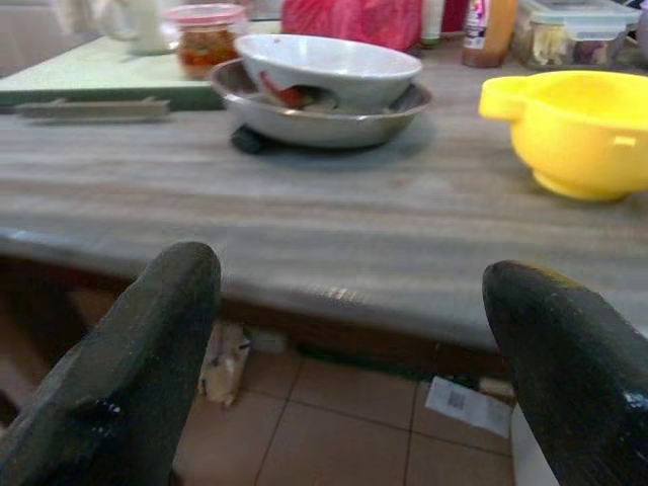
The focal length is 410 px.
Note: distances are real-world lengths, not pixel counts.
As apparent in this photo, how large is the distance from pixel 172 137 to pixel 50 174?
0.322 feet

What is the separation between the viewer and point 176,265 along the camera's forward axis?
0.278 feet

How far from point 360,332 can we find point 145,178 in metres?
0.20

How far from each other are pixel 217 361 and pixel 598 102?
0.85 meters

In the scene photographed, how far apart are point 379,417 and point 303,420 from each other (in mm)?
170

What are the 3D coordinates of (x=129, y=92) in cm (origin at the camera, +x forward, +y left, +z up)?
(40.1, 19.5, 14.7)

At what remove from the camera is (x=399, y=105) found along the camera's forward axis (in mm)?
323

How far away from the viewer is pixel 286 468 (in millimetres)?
839

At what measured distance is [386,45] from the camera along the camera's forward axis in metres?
0.48

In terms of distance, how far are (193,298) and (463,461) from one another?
929mm

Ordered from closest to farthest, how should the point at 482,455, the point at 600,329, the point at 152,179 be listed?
the point at 600,329 → the point at 152,179 → the point at 482,455

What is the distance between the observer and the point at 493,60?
0.49m

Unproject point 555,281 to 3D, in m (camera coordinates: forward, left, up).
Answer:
(0.080, -0.045, -0.008)

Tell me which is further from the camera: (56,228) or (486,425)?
(486,425)

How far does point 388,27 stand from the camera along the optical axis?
1.578ft

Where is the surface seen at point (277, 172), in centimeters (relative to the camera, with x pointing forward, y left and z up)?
(30.1, 3.7, 5.1)

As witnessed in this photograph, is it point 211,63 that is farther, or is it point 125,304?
point 211,63

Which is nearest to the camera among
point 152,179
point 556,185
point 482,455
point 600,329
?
point 600,329

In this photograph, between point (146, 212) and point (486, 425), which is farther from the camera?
point (486, 425)

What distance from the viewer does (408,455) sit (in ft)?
2.79

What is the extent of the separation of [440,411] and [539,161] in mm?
809

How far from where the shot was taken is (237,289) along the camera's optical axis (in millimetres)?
212

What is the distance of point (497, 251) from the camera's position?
8.79 inches
